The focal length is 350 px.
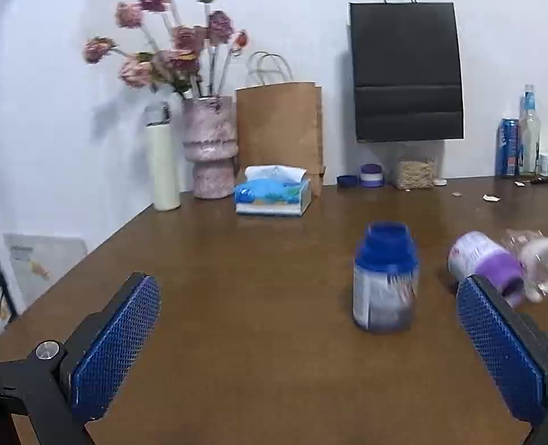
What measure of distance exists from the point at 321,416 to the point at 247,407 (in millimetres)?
57

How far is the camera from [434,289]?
1.246ft

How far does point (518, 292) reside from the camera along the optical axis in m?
0.296

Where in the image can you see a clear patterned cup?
(541, 264)

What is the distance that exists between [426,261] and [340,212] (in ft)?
0.815

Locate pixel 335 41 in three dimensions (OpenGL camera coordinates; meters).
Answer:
(0.147, 0.440, -0.773)

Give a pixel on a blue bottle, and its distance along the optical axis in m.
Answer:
(385, 284), 0.300 m

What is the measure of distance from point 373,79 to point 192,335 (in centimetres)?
62.7

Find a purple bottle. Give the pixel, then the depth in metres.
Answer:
[484,261], 0.313 metres

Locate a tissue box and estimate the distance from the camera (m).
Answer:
(272, 198), 0.668 m

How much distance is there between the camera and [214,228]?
25.10 inches

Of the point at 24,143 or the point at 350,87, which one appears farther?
the point at 24,143

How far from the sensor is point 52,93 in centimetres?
86.6

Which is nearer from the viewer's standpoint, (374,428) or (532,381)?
(532,381)

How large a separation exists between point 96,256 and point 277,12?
2.246 ft

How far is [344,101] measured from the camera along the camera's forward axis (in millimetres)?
825

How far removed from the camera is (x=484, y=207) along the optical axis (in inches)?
24.19

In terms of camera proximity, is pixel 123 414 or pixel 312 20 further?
pixel 312 20

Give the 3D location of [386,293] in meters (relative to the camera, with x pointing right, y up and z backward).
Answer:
(0.099, -0.066, -0.303)

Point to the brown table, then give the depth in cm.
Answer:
(252,381), 27.9 cm

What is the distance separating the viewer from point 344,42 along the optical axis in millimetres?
772

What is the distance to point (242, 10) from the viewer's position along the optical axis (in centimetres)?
76.2
